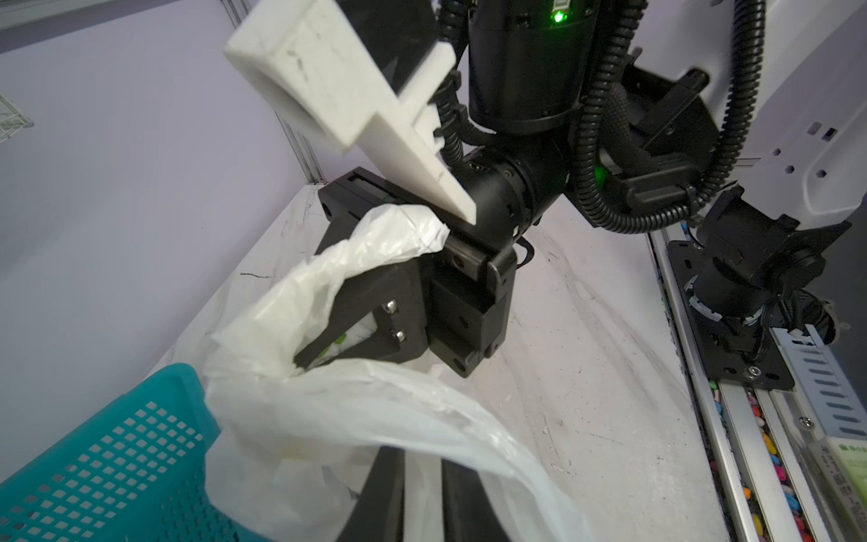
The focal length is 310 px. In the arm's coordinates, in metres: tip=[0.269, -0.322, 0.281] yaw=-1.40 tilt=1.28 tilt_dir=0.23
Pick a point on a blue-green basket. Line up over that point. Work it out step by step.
Blue-green basket: at (115, 484)
Where the gripper would land: (423, 443)
Offset right in the image ~ -0.370 m
Offset up in the image ~ 0.056 m (measured in the arm's xy plane; from this camera angle, the point appears below the landing spot)
Image right, in the arm's axes = (cos(yaw), sin(yaw)) = (cos(-1.40), sin(-1.40)) = (0.170, -0.985)
Image up, in the arm's axes = (-sin(yaw), cos(yaw)) = (0.985, 0.170)
Move = offset right * image right + offset up * image up = -0.370 * (0.170, -0.985) + 0.056 * (0.985, 0.170) = (-0.008, 0.374) m
New position = tip + move = (0.269, -0.322) + (-0.008, 0.374) = (0.261, 0.052) m
Distance to move = sqrt((-0.008)**2 + 0.374**2) = 0.374 m
Already lined up (within 0.02 m)? 0.374 >= 0.02, so no
